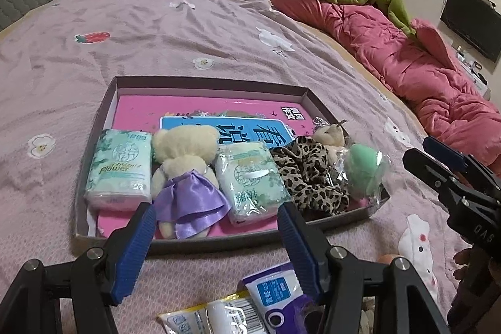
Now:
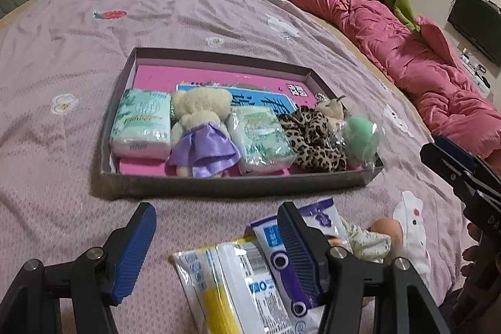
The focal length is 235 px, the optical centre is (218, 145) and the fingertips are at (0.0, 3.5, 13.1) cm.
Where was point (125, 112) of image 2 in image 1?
[101, 159]
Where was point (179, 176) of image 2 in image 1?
[161, 237]
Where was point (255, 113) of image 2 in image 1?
[246, 152]
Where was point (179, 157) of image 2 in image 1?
[161, 211]
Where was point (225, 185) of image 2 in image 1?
[213, 244]
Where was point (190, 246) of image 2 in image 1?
[178, 306]
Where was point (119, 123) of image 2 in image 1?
[94, 173]
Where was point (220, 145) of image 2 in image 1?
[205, 198]
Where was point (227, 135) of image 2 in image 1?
[214, 184]
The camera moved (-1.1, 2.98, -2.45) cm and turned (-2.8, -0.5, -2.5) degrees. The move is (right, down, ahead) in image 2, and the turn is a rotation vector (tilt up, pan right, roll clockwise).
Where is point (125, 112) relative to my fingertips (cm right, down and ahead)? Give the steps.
Match in image 1: (101, 159)
Lens distortion: too large to triangulate
Estimated depth ≈ 20.9 cm
Right of the camera ≈ -8.8 cm
Down from the camera ≈ -3.1 cm
From the fingertips = (right, down, depth) − fingertips = (-8.8, -3.1, 20.9) − (0.0, 3.5, 13.1) = (-8.8, -6.6, 7.8) cm
Is that point where the fingertips would close? no
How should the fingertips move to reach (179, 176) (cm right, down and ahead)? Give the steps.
Match in image 1: (161, 237)
Lens distortion: too large to triangulate
Estimated depth ≈ 16.9 cm
Right of the camera = (x − centre x) × depth ÷ focal length = (179 − 218) × 16.9 ÷ 235 = -2.8 cm
Down from the camera = (y − centre y) × depth ÷ focal length = (176 − 145) × 16.9 ÷ 235 = 2.2 cm
From the fingertips = (right, down, depth) − fingertips = (-2.8, 2.2, 16.9) − (0.0, 3.5, 13.1) = (-2.8, -1.3, 3.8) cm
Is that point where the fingertips would close? no
